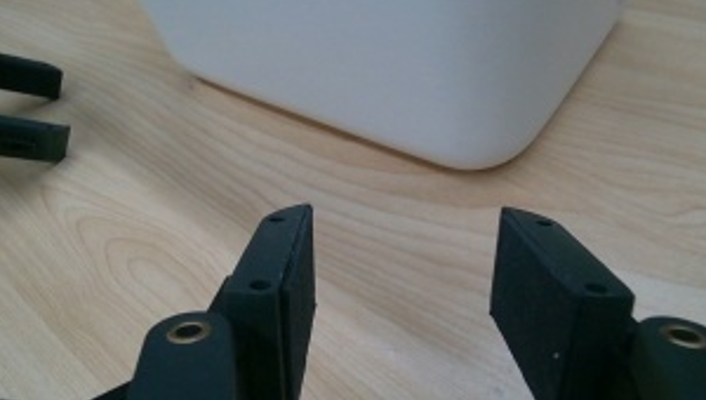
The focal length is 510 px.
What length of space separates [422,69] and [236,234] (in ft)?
0.393

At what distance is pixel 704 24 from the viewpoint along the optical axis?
0.903ft

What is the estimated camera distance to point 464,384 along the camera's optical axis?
0.181 m

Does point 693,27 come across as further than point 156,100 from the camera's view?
No

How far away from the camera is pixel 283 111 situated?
0.303m

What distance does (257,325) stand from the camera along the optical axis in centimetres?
7.5

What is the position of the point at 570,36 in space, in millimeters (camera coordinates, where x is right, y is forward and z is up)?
(90, 212, 67)

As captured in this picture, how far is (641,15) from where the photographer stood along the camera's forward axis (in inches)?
11.44

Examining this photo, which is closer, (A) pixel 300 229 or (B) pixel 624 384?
(B) pixel 624 384

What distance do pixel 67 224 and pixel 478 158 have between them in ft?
0.730

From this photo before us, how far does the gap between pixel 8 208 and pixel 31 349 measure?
11.0 centimetres

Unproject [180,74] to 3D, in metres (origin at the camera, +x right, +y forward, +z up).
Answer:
(-0.117, 0.354, 0.085)

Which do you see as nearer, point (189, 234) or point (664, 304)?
point (664, 304)

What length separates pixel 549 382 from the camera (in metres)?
0.081

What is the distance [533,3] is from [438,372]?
0.434 feet

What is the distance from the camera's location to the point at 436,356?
19.0cm

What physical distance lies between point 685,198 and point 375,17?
0.148 metres

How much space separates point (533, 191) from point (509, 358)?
0.081 m

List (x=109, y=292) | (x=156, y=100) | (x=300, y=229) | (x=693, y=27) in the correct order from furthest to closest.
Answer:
1. (x=156, y=100)
2. (x=693, y=27)
3. (x=109, y=292)
4. (x=300, y=229)

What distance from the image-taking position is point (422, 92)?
0.204 metres

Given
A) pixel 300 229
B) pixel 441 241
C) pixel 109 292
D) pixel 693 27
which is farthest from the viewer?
pixel 693 27

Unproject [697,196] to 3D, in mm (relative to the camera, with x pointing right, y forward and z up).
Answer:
(144, 209, 1)

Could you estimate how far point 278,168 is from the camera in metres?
0.275
